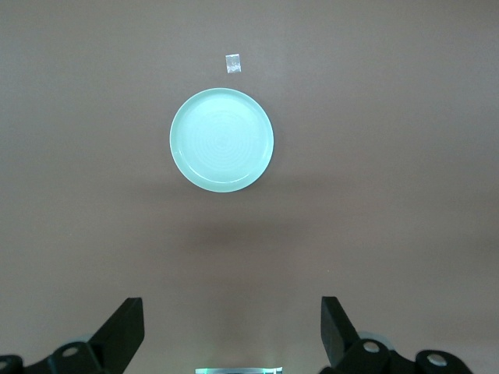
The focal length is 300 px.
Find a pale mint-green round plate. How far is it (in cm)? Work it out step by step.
Pixel: (221, 132)
Edge pixels: (221, 88), (221, 192)
Size in pixels = 192 − 88 = 104 px
Real size ≈ 18.7 cm
Distance = focal length × real size / size in pixels = 300 × 18.7 / 104 = 53.9 cm
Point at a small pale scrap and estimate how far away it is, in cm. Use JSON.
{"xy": [232, 60], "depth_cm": 51.9}
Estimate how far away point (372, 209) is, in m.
0.595
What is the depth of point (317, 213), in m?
0.595
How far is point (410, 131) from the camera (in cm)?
55.6
